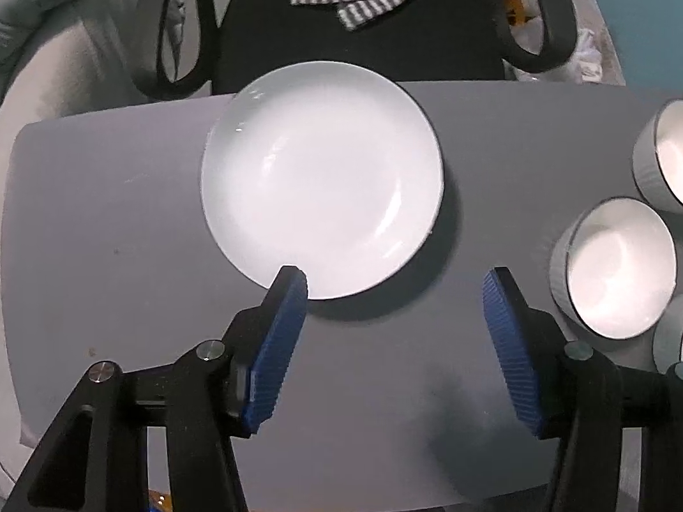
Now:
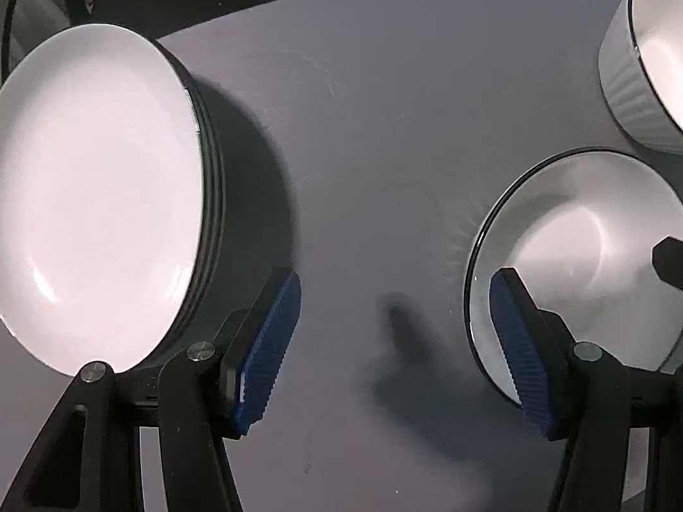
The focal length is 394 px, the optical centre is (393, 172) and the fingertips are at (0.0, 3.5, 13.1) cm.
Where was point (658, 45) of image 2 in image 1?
[670, 144]
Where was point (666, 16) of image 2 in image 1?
[678, 128]
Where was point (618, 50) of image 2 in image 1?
[645, 146]
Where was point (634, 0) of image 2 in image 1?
[660, 118]
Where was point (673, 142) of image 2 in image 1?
[670, 204]
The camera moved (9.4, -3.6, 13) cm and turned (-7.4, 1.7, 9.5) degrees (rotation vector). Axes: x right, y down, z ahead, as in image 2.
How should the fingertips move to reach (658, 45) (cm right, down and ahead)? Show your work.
Match in image 1: (670, 144)
Lens distortion: too large to triangulate
Depth ~ 19.8 cm
Right of the camera ~ 16.8 cm
Down from the camera ~ -8.0 cm
Offset = (right, down, depth) - fingertips = (16.8, -8.0, 19.8) - (0.0, 3.5, 13.1) = (16.8, -11.5, 6.7) cm
Would closing now pinch that exact spot? no
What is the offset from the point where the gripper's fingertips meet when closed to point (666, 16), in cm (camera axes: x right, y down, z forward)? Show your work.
Match in image 1: (678, 128)
Lens distortion: too large to triangulate
Depth ~ 18.6 cm
Right of the camera ~ 16.9 cm
Down from the camera ~ -9.6 cm
Offset = (right, down, depth) - fingertips = (16.9, -9.6, 18.6) - (0.0, 3.5, 13.1) = (16.9, -13.1, 5.5) cm
Would closing now pinch that exact spot? no
